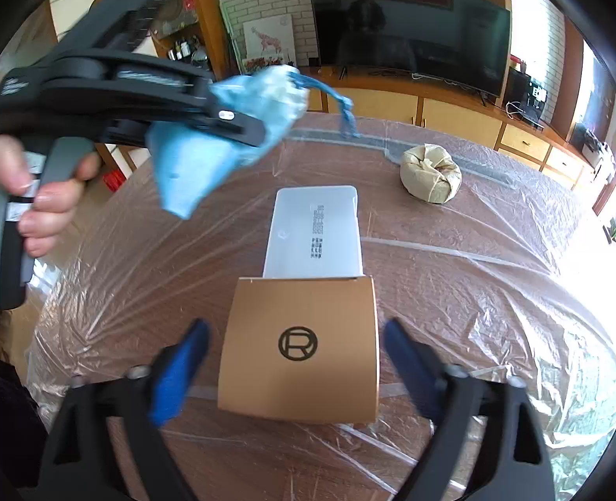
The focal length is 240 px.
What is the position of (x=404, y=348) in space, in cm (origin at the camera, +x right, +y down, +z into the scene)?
(4.0, 4.0, 8.8)

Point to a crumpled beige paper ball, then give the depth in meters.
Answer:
[431,174], 0.153 meters

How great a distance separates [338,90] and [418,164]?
4.392ft

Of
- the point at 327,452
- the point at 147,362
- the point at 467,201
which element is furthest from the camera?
the point at 467,201

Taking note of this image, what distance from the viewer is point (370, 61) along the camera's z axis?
1.14 metres

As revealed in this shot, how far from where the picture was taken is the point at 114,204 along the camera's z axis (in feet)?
0.74

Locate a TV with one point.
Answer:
[411,30]

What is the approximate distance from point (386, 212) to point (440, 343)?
0.10 metres

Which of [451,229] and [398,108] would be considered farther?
[398,108]

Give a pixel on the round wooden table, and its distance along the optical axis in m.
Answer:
(485, 309), 0.118 m

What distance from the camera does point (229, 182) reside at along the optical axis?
0.692 feet

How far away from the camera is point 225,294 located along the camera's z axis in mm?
144

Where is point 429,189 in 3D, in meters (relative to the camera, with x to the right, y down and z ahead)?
(0.091, -0.046, 0.161)

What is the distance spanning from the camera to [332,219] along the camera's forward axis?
142mm

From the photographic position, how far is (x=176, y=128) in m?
0.09

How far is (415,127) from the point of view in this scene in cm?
24.3

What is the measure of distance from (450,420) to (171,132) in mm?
147

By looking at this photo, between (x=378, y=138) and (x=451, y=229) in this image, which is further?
(x=378, y=138)

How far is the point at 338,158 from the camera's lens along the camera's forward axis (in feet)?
0.70

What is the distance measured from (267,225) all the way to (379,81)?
4.776ft
